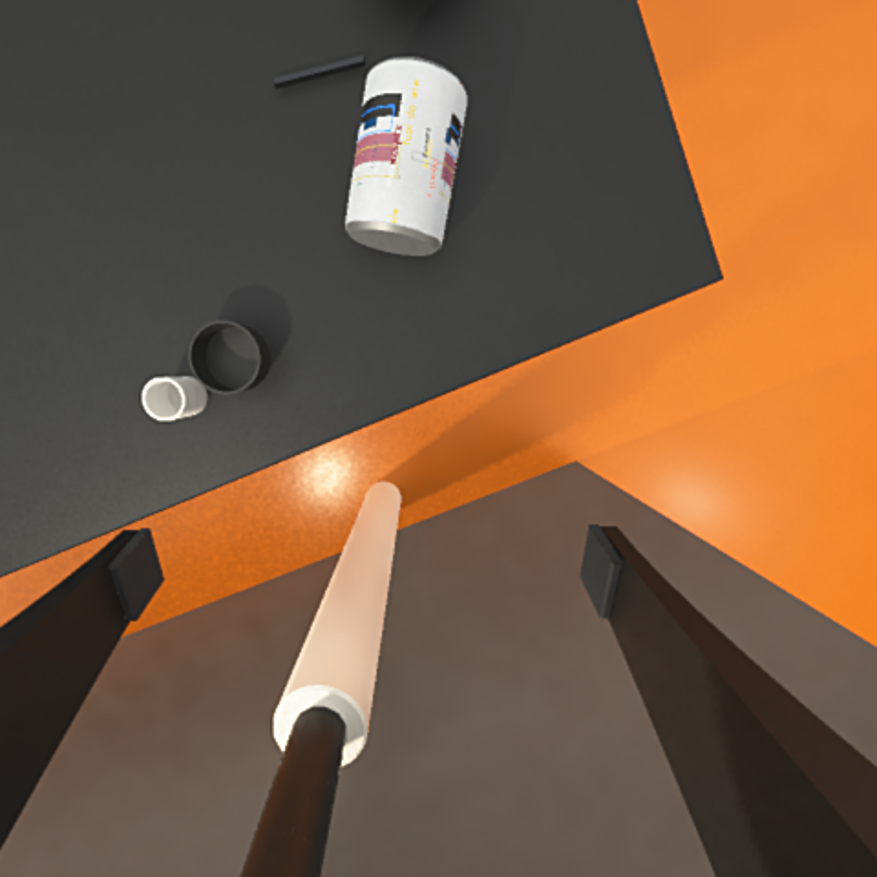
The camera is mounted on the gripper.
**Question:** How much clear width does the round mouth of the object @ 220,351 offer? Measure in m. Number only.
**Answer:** 0.055

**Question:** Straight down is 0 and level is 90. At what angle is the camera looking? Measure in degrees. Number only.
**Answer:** 9

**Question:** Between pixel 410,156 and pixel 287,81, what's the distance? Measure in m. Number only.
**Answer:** 0.146

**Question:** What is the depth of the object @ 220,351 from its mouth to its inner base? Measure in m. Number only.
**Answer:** 0.027

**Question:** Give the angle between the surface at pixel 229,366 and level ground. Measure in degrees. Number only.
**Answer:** 0

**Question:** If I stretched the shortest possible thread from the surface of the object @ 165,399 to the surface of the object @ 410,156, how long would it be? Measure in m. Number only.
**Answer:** 0.180

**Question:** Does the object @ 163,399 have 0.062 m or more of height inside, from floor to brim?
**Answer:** No

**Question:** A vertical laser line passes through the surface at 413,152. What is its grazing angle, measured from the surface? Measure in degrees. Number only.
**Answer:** 78

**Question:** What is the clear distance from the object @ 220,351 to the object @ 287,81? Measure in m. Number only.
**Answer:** 0.188

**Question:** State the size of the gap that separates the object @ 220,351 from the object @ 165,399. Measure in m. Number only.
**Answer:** 0.010

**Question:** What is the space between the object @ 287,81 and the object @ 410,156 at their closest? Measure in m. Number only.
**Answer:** 0.036

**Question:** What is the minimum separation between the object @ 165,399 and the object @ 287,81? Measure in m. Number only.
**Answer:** 0.244

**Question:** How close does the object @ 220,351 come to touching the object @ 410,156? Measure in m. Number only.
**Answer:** 0.110

